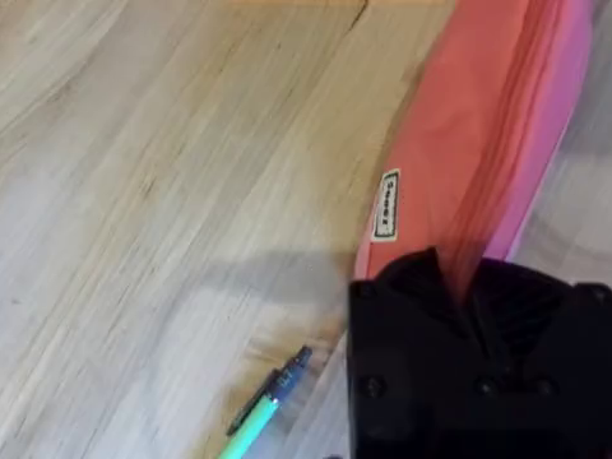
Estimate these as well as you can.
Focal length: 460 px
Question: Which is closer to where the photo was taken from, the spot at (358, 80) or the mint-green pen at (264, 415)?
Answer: the mint-green pen at (264, 415)

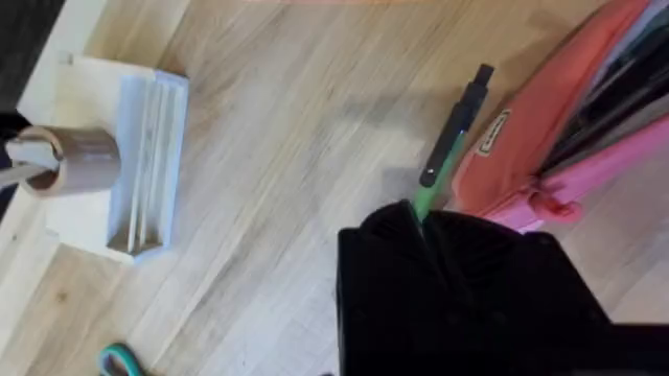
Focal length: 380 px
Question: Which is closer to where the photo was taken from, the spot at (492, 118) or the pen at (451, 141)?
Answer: the pen at (451, 141)

